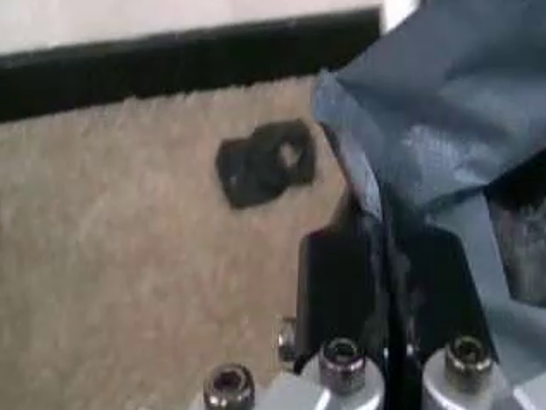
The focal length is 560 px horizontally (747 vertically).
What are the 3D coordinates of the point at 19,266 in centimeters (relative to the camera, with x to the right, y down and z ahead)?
(-19.3, 3.5, 44.4)

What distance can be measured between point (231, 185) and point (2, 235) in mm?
183

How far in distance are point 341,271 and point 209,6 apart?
428mm

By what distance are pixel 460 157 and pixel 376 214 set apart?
0.03 meters

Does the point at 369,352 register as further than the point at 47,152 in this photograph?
No

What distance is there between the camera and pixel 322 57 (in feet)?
1.81

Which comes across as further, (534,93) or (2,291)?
(2,291)

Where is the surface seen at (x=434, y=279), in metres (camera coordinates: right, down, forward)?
(0.031, 0.011, 0.105)

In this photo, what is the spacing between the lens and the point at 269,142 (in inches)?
19.94

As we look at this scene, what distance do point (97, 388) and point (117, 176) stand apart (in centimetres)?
14.9

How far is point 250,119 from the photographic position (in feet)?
1.73

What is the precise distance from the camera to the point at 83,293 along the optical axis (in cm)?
43.1

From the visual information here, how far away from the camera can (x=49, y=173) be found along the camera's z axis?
49.0cm

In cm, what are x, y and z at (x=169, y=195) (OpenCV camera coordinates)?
(-8.6, -0.6, 48.0)

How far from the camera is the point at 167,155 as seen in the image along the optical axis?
50.2 cm

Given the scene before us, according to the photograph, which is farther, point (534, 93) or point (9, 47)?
point (9, 47)

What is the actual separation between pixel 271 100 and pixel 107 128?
5.95 inches

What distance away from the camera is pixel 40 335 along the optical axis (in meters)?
0.41

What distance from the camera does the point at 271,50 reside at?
1.771 ft

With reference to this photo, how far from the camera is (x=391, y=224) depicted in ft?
0.40

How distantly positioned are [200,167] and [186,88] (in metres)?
0.08
